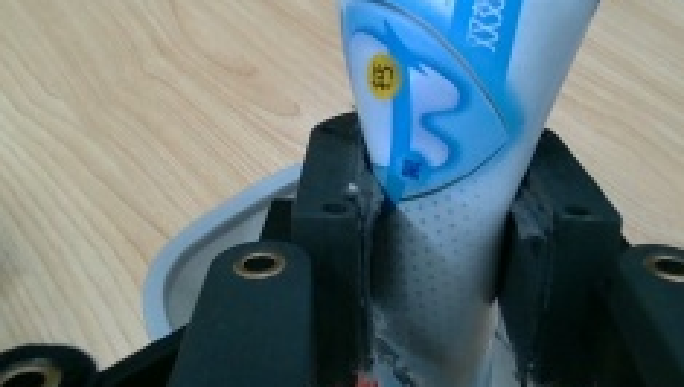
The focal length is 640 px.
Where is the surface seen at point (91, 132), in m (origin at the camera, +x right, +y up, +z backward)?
(-0.136, 0.034, -0.352)

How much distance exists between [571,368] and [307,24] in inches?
13.16

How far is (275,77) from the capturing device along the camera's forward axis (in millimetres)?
364

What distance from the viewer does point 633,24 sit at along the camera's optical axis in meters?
0.368

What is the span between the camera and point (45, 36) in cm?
39.6

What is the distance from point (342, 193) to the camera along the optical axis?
8.0 centimetres

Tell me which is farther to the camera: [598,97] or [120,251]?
[598,97]

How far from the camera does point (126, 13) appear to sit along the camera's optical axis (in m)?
0.402

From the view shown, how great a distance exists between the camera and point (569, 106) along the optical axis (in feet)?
1.113

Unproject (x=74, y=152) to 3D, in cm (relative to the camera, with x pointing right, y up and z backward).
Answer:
(-14.3, 2.2, -34.6)

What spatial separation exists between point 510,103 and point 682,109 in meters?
0.311

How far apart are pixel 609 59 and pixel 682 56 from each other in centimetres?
4.3

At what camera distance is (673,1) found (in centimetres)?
37.6

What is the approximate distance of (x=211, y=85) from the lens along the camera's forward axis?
363 millimetres

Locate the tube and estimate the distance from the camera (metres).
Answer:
(461, 59), 0.071 metres

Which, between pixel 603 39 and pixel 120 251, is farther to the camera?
pixel 603 39

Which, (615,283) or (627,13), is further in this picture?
(627,13)
